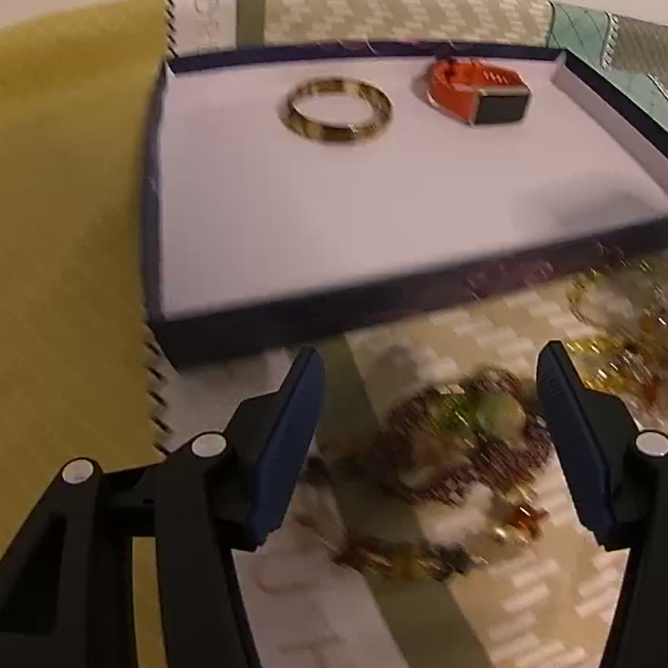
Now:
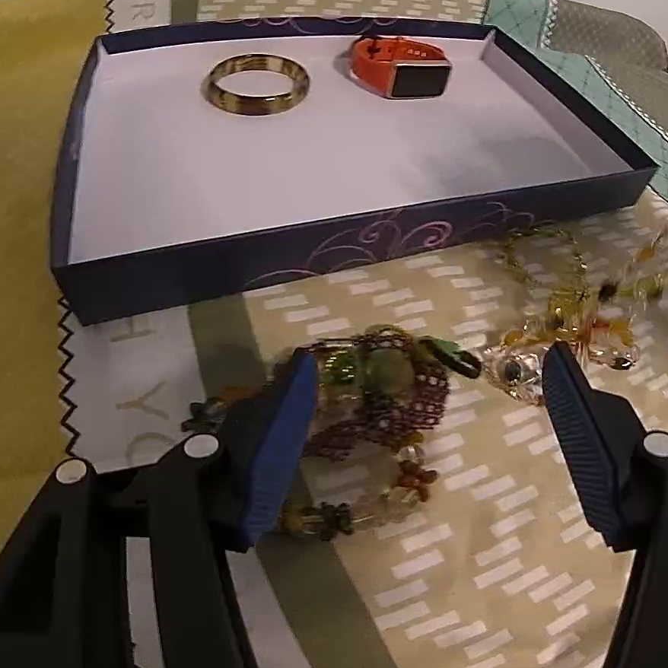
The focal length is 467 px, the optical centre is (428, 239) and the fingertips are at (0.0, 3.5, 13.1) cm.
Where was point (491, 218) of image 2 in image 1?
[589, 256]
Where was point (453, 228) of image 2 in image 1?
[553, 267]
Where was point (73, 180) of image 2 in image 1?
[156, 217]
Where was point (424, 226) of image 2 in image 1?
[527, 265]
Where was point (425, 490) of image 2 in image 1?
[535, 529]
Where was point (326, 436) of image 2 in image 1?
[439, 479]
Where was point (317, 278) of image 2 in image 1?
[421, 319]
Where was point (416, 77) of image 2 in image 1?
[499, 105]
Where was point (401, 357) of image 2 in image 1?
[509, 400]
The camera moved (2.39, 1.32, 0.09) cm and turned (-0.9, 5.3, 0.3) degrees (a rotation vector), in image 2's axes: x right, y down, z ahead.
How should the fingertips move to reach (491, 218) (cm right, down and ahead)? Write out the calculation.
In image 1: (589, 256)
Lens distortion: too large to triangulate
Estimated depth ≈ 20.1 cm
Right of the camera = (x - centre x) * depth / focal length = (491 - 428) * 20.1 / 467 = 2.7 cm
Down from the camera = (y - centre y) * depth / focal length = (218 - 239) * 20.1 / 467 = -0.9 cm
From the fingertips = (right, down, depth) - fingertips = (2.7, -0.9, 20.1) - (0.0, 3.5, 13.1) = (2.7, -4.4, 7.0) cm
Would the fingertips close on that exact spot? no
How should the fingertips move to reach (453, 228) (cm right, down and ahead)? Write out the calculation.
In image 1: (553, 267)
Lens distortion: small
Without the rotation = (553, 267) rotated by (0.9, -5.3, -0.3) degrees = (508, 259)
Shift in x = 508 - 453 = 55 px
Pixels from centre = 508 - 428 = 80 px
Depth = (focal length * move right - pixels from centre * move ahead) / shift = (467 * 2.39 - 80 * 0.09) / 55 = (1116.13 - 7.2) / 55 = 1108.93 / 55 = 20.2 cm
Right of the camera = (x - centre x) * depth / focal length = (453 - 428) * 20.2 / 467 = 1.1 cm
Down from the camera = (y - centre y) * depth / focal length = (228 - 239) * 20.2 / 467 = -0.5 cm
From the fingertips = (right, down, depth) - fingertips = (1.1, -0.5, 20.2) - (0.0, 3.5, 13.1) = (1.1, -4.0, 7.1) cm
Would the fingertips close on that exact spot? no
